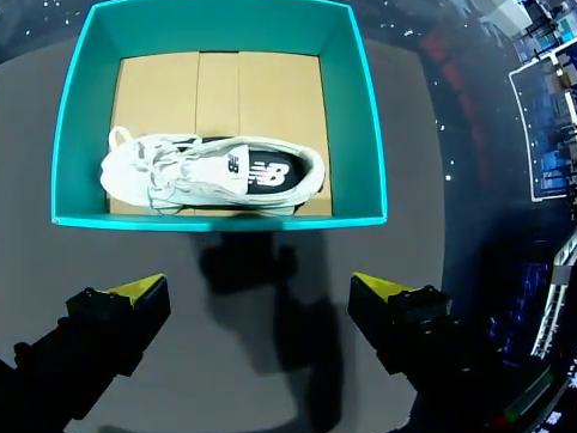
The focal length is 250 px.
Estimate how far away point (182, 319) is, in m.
0.34
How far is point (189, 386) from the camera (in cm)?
32.8
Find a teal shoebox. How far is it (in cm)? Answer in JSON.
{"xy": [186, 20], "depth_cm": 30.2}
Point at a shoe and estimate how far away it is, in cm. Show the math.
Position in the image: (162, 172)
Opposite edges: (210, 207), (215, 138)
Size in the image = sqrt((215 - 210)^2 + (207 - 138)^2) = 69 px
True size ≈ 7.5 cm
Depth = focal length * true size / size in the image = 250 * 7.5 / 69 = 27.2 cm
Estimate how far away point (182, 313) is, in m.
0.34
